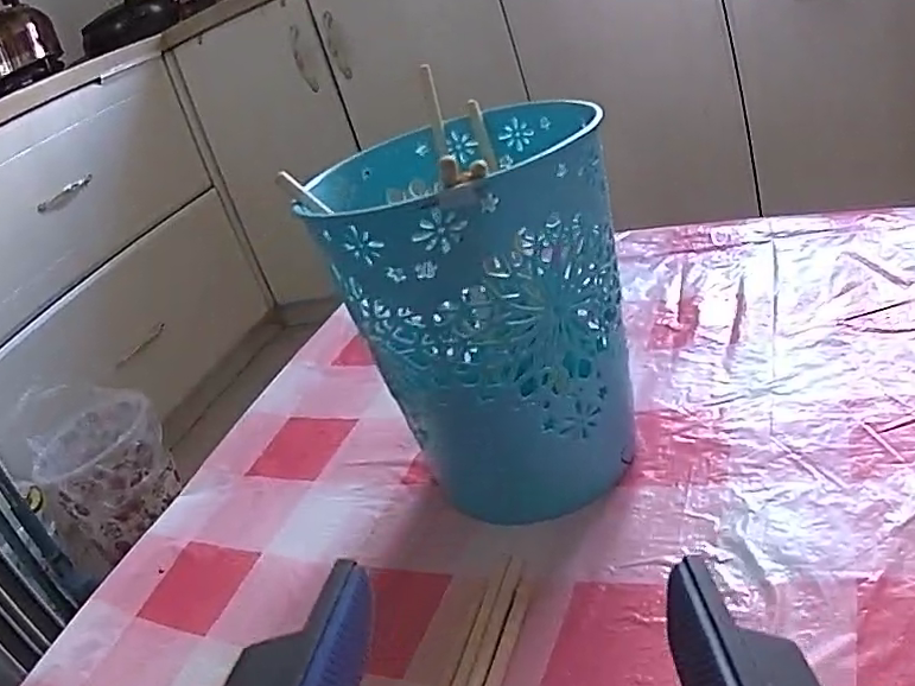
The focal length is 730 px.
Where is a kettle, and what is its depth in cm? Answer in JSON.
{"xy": [10, 50], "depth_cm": 114.5}
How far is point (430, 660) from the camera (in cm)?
26.9
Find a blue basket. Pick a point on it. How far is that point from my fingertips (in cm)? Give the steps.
Where the fingertips would meet: pixel (527, 600), depth ≈ 12.9 cm
Blue basket: pixel (484, 292), depth ≈ 25.2 cm
Ahead = object depth - fingertip depth = 25.2 - 12.9 = 12.3 cm
Right of the fingertips ≈ -1.4 cm
Down from the fingertips ≈ -7.3 cm
Straight-line distance = √(ahead² + right² + down²) = √(12.3² + (-1.4)² + (-7.3)²) = 14.4 cm
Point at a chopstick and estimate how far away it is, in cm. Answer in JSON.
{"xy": [518, 608], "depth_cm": 28.0}
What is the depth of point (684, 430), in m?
0.346
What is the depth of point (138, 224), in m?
1.284
